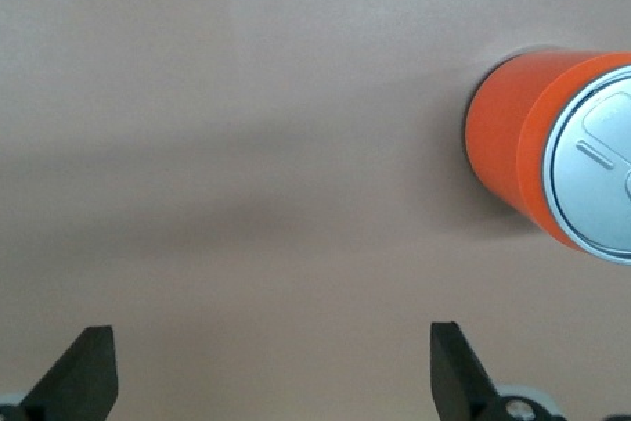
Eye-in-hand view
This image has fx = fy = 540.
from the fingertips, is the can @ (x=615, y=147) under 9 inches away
Nope.

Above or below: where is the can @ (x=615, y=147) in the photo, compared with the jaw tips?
Above.

